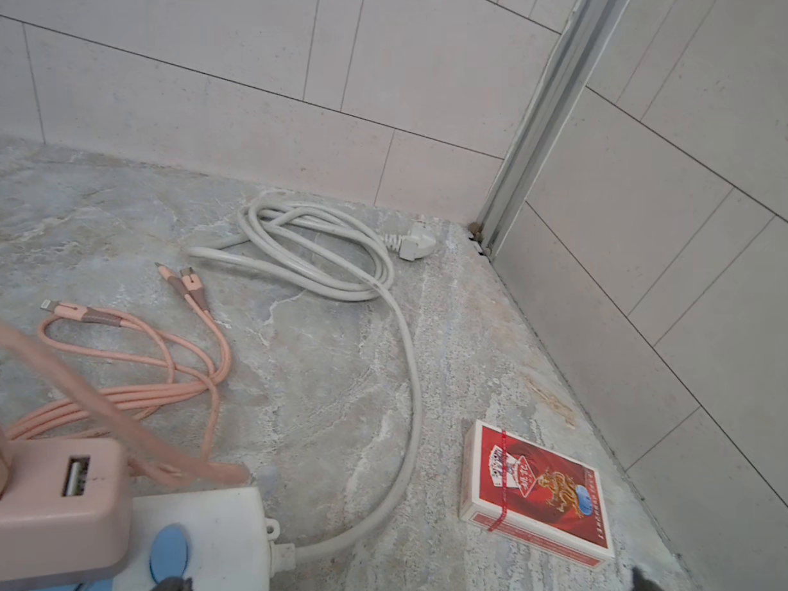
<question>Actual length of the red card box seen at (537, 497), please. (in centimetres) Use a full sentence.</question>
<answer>Measured along its longest side, the red card box seen at (537, 497) is about 9.2 centimetres.</answer>
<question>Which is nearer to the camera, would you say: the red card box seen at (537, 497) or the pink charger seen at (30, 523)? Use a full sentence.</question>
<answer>Of the red card box seen at (537, 497) and the pink charger seen at (30, 523), nearest the camera position is the pink charger.</answer>
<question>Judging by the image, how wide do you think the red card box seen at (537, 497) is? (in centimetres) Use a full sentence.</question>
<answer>The breadth of the red card box seen at (537, 497) is about 5.9 centimetres.</answer>
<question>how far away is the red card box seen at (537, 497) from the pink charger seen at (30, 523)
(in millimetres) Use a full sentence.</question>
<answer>The real-world distance between the pink charger seen at (30, 523) and the red card box seen at (537, 497) is approximately 228 millimetres.</answer>
